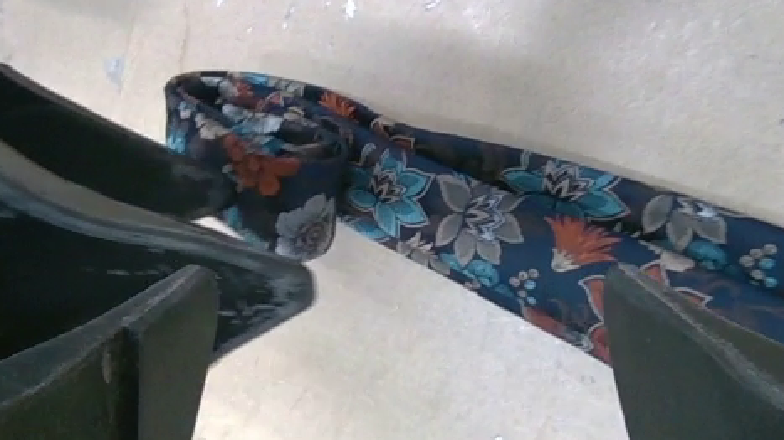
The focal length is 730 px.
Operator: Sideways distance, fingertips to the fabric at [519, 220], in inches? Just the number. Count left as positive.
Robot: -1.3
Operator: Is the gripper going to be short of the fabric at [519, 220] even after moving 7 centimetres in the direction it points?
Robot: nope
